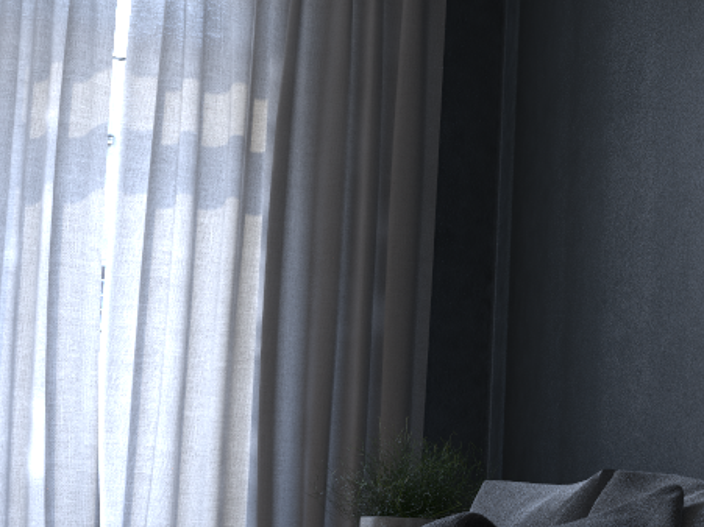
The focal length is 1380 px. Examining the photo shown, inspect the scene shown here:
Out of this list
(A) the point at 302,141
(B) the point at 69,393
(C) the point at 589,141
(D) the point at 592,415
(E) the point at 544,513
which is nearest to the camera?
(E) the point at 544,513

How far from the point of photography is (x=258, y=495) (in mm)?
3957

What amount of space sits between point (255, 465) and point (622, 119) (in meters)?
1.56

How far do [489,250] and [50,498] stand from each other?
5.00 feet

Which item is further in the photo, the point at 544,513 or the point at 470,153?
the point at 470,153

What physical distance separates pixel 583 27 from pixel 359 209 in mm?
949

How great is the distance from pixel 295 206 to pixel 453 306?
1.98 feet

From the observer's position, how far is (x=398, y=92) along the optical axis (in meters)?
4.22

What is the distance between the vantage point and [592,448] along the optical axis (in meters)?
3.13

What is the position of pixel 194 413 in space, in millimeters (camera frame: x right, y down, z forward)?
(-445, 429, 3979)

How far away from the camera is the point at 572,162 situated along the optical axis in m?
3.52

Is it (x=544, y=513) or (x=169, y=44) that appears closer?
(x=544, y=513)

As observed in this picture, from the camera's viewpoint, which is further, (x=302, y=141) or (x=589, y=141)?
(x=302, y=141)

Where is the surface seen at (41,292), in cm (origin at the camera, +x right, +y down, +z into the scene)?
(-87, 8, 403)

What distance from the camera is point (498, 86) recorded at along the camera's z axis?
4486 mm

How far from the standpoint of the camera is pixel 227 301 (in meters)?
4.09

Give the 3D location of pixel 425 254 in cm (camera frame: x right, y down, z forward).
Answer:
(22, -3, 418)

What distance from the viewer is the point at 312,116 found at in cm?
422

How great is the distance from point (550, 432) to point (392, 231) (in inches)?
35.4

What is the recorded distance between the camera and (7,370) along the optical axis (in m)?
3.95

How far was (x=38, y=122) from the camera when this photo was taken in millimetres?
4058

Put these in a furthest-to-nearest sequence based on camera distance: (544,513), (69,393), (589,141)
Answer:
(69,393), (589,141), (544,513)

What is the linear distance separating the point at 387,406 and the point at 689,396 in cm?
162
